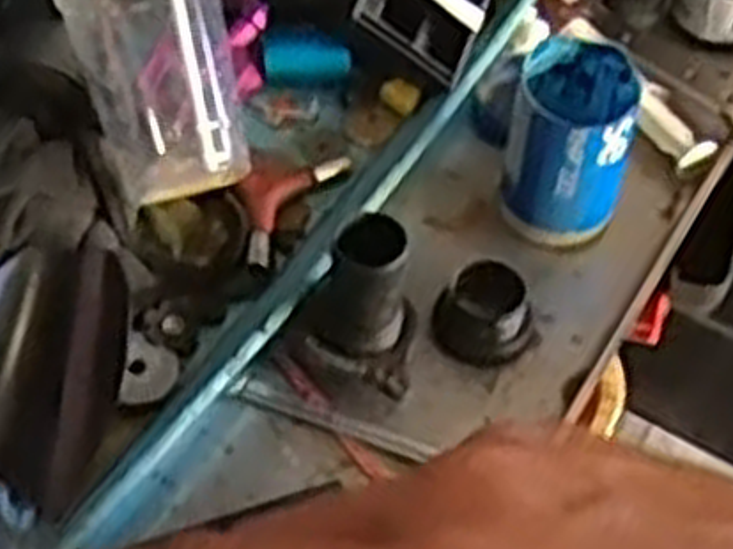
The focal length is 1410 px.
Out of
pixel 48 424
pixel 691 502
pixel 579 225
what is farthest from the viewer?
pixel 579 225

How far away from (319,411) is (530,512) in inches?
14.90

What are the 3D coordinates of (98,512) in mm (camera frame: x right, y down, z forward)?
(-106, 94, 559)

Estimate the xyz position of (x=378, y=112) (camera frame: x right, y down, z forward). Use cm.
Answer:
(0.6, -8.2, 72.0)

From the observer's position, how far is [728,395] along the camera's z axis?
0.91 metres

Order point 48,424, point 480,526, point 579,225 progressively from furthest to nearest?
point 579,225 > point 48,424 > point 480,526

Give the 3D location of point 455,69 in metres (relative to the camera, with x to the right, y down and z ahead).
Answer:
(0.045, -0.103, 0.714)

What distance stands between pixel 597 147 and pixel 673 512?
1.269 ft

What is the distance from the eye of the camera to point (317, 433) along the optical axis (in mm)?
611

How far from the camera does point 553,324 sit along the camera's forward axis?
25.96 inches

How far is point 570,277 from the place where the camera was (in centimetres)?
67.7

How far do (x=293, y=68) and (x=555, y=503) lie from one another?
0.50 m

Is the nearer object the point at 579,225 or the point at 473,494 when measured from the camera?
the point at 473,494

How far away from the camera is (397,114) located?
72.1 centimetres

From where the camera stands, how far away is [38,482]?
0.58 meters

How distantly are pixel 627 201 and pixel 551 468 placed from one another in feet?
1.57

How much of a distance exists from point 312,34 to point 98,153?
133 mm

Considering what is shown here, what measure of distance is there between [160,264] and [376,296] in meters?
0.11

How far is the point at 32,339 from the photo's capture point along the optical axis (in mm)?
608

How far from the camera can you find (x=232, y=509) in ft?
1.94

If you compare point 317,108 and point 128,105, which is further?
point 317,108

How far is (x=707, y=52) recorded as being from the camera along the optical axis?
0.78m
